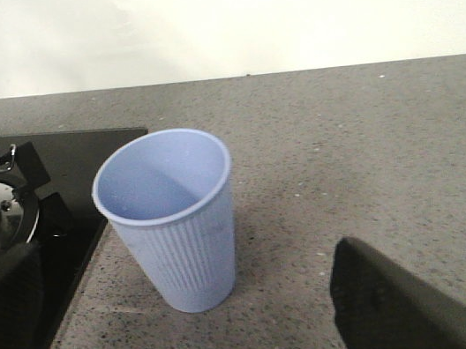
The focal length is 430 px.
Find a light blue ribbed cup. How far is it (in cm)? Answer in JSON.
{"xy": [162, 189], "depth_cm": 29.9}
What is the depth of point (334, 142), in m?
0.398
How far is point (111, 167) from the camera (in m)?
0.270
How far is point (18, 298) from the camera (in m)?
0.098
